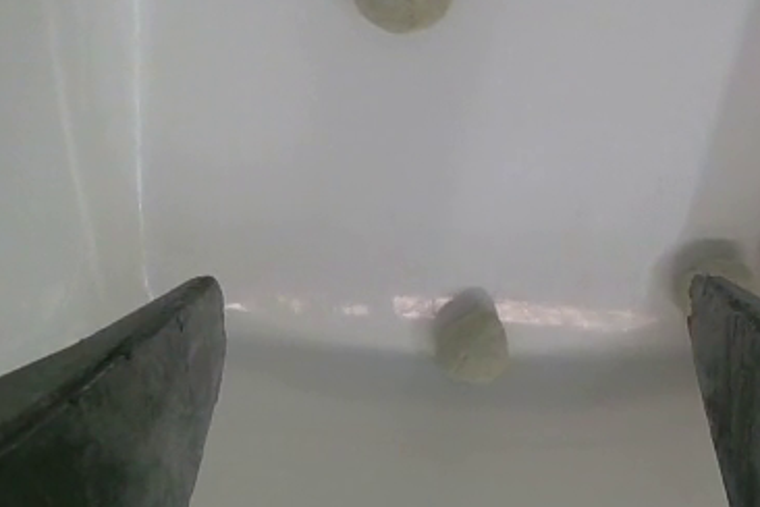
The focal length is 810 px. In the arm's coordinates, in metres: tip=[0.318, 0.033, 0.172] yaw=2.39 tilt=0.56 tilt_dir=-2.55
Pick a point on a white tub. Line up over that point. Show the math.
White tub: pixel (48, 113)
Going straight down, the gripper lands at: (399, 112)
Gap right in the picture ≈ -0.103 m
Gap up in the picture ≈ 0.016 m
Picture right, in the arm's axes = (cos(yaw), sin(yaw)) = (cos(2.39), sin(2.39)) = (-0.731, 0.683)
Picture up, in the arm's axes = (-sin(yaw), cos(yaw)) = (-0.683, -0.731)
Move = gap right × picture right + gap up × picture up = -0.103 × (-0.731, 0.683) + 0.016 × (-0.683, -0.731) = (0.064, -0.082) m
New position = tip + move = (0.318, 0.033) + (0.064, -0.082) = (0.382, -0.049) m
Distance to move = √(0.064² + (-0.082)²) = 0.104 m
Already lined up (within 0.02 m)? 0.104 ≥ 0.02, so no
